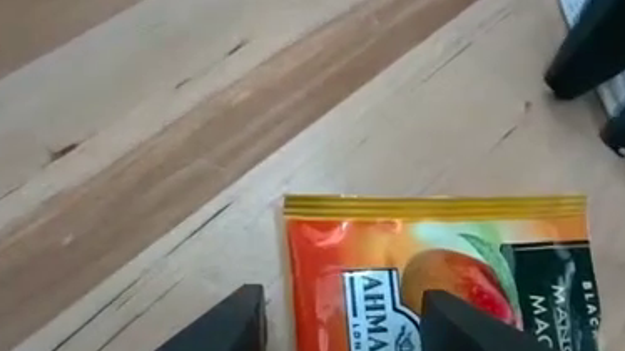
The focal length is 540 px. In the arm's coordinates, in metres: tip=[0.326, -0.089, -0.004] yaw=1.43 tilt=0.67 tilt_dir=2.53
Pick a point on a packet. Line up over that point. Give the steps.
Packet: pixel (378, 249)
Going straight down, the gripper lands at: (353, 316)
Error right in the image ≈ 0.004 m
Error up in the image ≈ 0.013 m
Image right, in the arm's axes = (cos(yaw), sin(yaw)) = (cos(1.43), sin(1.43)) = (0.140, 0.990)
Image up, in the arm's axes = (-sin(yaw), cos(yaw)) = (-0.990, 0.140)
Move = error right · image right + error up · image up = 0.004 · (0.140, 0.990) + 0.013 · (-0.990, 0.140) = (-0.012, 0.006) m
Target = tip + move = (0.326, -0.089) + (-0.012, 0.006) = (0.314, -0.083) m
Length of the move = √((-0.012)² + 0.006²) = 0.013 m
Lined up already (within 0.02 m)? 0.013 < 0.02, so yes
